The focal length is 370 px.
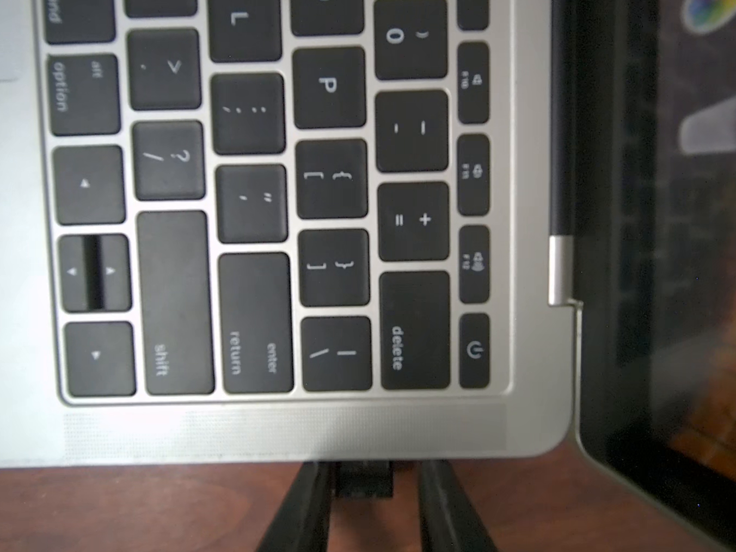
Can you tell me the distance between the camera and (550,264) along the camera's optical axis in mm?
87

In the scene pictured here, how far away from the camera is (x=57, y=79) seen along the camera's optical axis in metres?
0.085

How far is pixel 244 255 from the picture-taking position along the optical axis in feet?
0.289

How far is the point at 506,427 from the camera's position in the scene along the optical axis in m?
0.091

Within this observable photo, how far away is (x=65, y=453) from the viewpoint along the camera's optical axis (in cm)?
9.5

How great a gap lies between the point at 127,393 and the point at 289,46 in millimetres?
86

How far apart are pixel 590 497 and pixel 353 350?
77 mm

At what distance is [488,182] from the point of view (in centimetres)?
8.5

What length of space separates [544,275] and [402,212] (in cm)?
3.7

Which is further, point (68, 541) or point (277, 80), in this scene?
point (68, 541)

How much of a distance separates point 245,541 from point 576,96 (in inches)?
5.39

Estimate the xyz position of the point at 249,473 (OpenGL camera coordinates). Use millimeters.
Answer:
(-32, -50, -102)

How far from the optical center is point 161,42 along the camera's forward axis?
0.084 m

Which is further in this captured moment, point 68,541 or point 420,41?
point 68,541

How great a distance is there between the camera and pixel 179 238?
88 mm

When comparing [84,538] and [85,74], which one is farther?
[84,538]

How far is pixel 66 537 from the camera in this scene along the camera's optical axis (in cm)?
10.5

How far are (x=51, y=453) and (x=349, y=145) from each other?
0.102m

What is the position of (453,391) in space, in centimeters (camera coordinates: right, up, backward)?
(2.1, -2.6, -9.0)

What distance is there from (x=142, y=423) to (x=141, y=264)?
0.037m

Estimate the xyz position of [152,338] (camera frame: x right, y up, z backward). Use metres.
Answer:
(-0.052, -0.014, -0.091)
